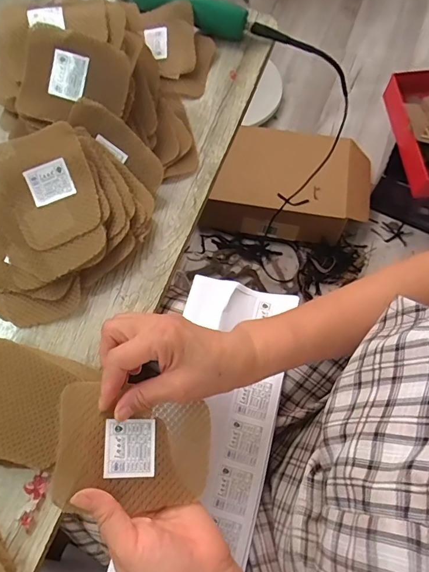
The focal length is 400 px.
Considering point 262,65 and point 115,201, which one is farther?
point 262,65

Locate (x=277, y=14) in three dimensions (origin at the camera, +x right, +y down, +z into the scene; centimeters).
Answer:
(20.7, -91.3, 146.9)

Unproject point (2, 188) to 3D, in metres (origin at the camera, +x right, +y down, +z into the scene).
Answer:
(-0.230, -0.105, 0.436)

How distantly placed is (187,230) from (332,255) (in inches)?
26.24

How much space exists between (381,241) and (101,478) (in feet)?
3.25

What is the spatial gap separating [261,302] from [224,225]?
2.093ft

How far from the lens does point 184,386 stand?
294 mm

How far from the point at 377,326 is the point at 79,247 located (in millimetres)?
294

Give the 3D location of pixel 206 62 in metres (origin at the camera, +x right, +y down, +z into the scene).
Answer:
(-0.013, -0.303, 0.582)

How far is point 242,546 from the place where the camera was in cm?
34.6

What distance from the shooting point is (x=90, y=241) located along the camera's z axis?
1.381 ft

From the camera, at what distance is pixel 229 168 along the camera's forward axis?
4.013ft

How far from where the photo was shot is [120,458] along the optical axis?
1.005 feet

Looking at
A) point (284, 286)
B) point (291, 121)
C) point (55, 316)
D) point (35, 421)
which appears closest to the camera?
point (35, 421)

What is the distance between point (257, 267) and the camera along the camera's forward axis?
1.05m

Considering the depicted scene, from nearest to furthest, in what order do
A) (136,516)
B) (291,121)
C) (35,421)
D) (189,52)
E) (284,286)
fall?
(136,516)
(35,421)
(189,52)
(284,286)
(291,121)

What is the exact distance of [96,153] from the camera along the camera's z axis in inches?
18.14

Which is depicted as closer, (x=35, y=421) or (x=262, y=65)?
(x=35, y=421)

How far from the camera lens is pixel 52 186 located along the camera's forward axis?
0.44 metres

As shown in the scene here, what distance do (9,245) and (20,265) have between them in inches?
1.03

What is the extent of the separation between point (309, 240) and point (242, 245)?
0.17 meters

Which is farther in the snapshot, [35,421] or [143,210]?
[143,210]

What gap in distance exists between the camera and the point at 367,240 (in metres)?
1.10
